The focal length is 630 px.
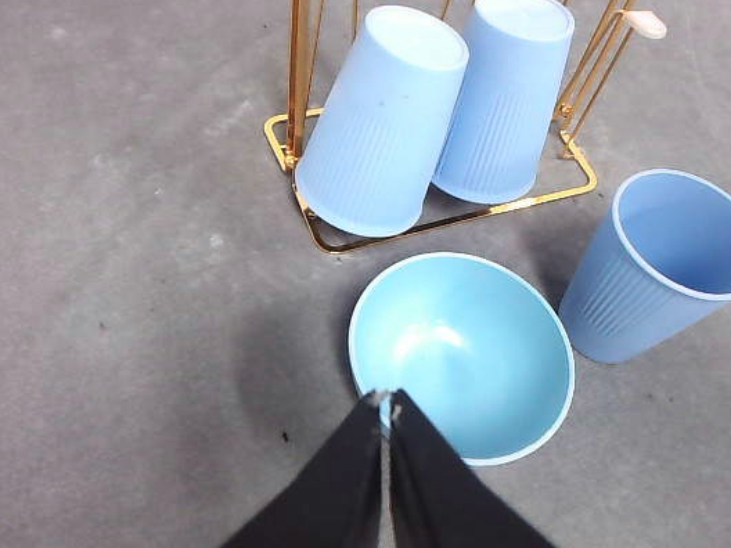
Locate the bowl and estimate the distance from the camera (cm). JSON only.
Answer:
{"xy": [465, 350], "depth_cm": 37.4}

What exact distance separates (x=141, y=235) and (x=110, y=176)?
55mm

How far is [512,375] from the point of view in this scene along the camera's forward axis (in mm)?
358

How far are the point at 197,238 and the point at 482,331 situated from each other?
0.19 metres

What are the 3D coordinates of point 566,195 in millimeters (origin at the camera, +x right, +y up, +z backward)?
(154, 60, -476)

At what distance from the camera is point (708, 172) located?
514 mm

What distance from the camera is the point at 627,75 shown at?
22.42 inches

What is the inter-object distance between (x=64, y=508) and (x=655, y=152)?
0.49m

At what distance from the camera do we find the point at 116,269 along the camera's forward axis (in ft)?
1.28

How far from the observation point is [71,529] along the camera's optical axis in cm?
31.0

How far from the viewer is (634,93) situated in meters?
0.56

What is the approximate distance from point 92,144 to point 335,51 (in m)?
0.21

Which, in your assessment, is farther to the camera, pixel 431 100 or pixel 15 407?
pixel 15 407

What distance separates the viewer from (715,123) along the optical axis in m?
0.55

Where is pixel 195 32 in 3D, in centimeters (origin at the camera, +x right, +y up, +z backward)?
(-13.9, 19.9, -51.9)

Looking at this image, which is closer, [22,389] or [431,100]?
[431,100]

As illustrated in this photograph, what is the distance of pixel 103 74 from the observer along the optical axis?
1.568 ft

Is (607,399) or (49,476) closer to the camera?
(49,476)
